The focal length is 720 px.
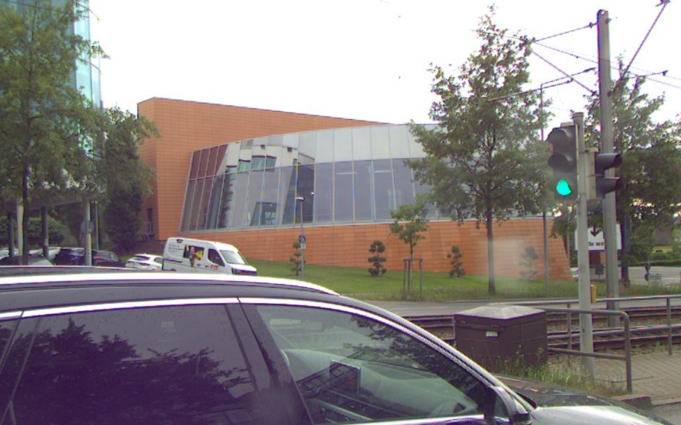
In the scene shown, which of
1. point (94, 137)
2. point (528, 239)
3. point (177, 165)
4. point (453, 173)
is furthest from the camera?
point (177, 165)

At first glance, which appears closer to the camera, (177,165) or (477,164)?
(477,164)

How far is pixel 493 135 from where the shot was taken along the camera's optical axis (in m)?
39.5

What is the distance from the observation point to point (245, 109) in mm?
69194

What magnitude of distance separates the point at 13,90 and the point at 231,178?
121 feet

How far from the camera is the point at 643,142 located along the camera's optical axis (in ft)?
152

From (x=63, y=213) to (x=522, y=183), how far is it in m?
44.9

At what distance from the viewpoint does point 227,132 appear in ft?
221

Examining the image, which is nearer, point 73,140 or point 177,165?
point 73,140

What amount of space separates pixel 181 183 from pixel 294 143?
12699 mm

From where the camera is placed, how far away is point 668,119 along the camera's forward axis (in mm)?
46006

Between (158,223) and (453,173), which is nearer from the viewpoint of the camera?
(453,173)

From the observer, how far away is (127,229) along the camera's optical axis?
59312 millimetres

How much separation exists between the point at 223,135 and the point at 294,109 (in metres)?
9.66

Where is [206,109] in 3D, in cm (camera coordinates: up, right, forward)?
(914, -1242, 6580)

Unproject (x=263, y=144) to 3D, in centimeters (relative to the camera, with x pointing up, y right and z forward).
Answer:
(521, -631, 5800)

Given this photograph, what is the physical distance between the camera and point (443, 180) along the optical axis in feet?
122

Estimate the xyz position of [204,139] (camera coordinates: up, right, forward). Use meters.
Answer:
(6.53, -12.54, 65.56)

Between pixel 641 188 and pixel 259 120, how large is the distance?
120 ft

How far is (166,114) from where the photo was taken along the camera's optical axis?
6268 cm

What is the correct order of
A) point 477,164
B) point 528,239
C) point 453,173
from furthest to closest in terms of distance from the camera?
point 528,239 > point 477,164 > point 453,173

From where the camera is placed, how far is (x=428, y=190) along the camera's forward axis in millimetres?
37723

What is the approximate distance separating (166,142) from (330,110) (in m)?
21.1
